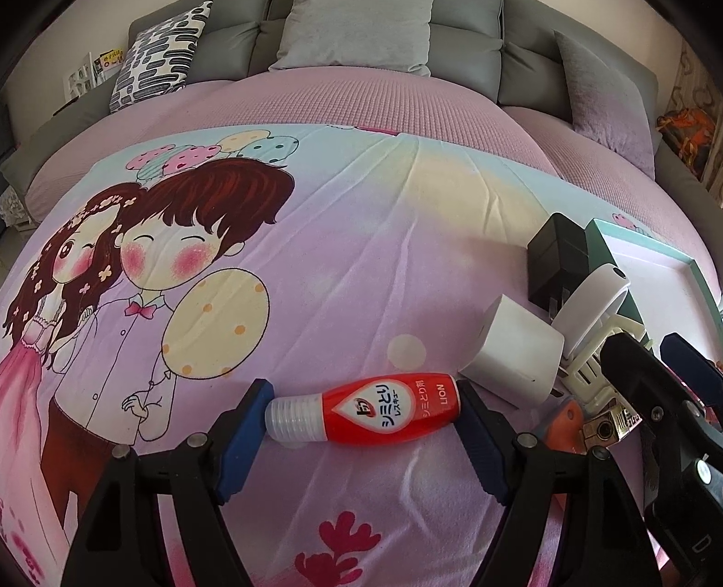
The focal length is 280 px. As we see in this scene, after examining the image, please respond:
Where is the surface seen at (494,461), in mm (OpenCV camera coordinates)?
(39, 48, 65)

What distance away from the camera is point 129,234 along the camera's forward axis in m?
0.160

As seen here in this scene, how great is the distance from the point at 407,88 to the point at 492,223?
40.0 centimetres

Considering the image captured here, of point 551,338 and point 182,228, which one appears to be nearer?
point 551,338

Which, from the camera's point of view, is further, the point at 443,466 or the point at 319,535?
the point at 443,466

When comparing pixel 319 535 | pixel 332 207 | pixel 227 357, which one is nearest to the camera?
pixel 319 535

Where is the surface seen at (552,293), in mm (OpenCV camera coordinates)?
(112, -2, 139)

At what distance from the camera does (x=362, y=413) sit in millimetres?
94

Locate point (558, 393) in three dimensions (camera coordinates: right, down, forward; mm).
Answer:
(105, 51, 117)

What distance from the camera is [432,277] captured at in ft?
0.506

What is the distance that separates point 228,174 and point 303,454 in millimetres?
214

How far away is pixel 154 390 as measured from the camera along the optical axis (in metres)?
0.106

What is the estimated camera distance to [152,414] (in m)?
0.099

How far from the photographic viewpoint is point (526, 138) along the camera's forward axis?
1.224ft

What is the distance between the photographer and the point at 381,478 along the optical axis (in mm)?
95

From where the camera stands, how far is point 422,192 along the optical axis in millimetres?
201

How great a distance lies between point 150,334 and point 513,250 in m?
0.234

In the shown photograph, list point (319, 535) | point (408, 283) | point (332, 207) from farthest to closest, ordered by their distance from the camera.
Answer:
point (332, 207) > point (408, 283) > point (319, 535)

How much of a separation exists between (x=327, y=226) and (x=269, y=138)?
0.526 feet

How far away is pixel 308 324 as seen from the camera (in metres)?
0.134

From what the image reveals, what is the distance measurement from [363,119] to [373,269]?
26.4 centimetres

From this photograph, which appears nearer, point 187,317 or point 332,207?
point 187,317

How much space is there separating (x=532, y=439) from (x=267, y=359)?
0.112 metres
